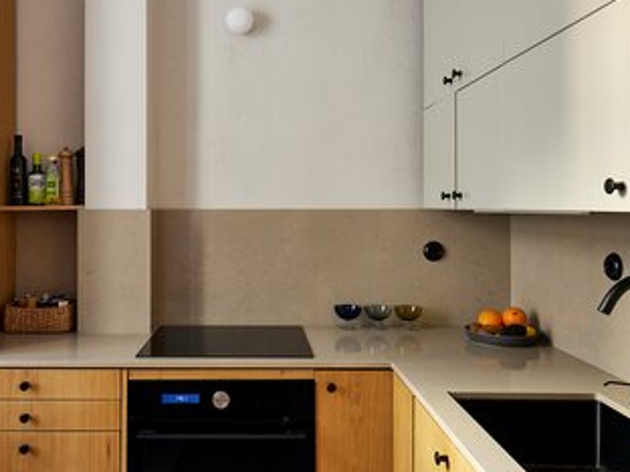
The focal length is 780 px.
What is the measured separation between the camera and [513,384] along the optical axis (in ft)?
6.75

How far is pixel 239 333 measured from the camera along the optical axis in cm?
283

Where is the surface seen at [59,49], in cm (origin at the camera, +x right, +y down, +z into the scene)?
(-98, -71, 288)

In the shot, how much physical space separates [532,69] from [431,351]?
1.02 meters

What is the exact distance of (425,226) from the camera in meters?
3.02

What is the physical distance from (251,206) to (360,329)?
619mm

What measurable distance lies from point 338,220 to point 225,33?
84 centimetres

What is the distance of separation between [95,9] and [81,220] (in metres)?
0.77

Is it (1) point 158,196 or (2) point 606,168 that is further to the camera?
(1) point 158,196

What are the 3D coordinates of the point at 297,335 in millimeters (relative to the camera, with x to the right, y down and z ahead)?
(-65, 355, 2793)

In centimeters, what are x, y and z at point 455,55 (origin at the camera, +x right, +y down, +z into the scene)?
(44, -57, 247)

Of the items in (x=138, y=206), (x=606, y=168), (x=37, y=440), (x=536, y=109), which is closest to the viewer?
(x=606, y=168)

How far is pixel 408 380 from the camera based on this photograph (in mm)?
2134

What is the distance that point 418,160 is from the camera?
302 cm

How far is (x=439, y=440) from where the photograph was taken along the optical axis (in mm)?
1816

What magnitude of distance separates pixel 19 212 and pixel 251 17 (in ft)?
3.81

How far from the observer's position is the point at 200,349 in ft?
8.23

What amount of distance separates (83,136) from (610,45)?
2016 millimetres

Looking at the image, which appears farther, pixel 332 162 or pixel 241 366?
pixel 332 162

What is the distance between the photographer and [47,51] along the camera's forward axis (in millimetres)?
2878

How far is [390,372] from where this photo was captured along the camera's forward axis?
2388 millimetres

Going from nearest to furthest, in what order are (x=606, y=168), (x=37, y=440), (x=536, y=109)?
(x=606, y=168) < (x=536, y=109) < (x=37, y=440)
